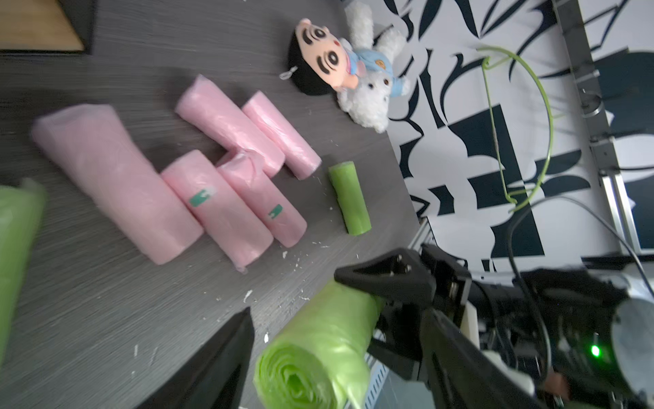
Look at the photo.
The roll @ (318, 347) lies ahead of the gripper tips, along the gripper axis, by 0.4 in.
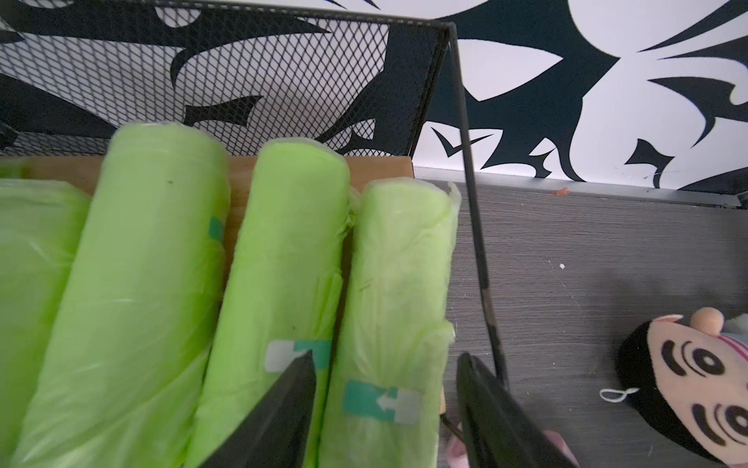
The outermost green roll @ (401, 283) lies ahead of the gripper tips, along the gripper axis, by 0.9 in.
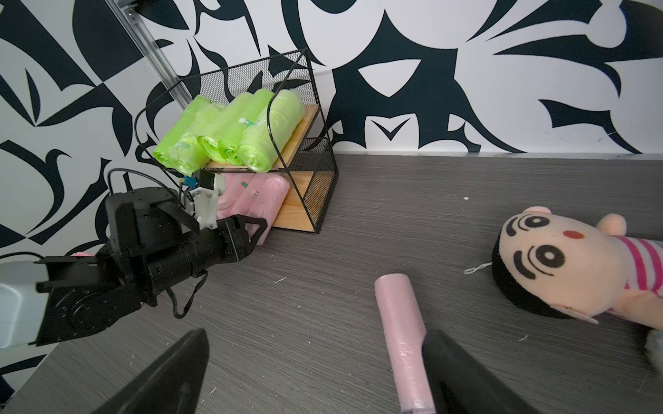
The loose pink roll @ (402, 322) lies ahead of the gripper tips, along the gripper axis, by 5.2 in.
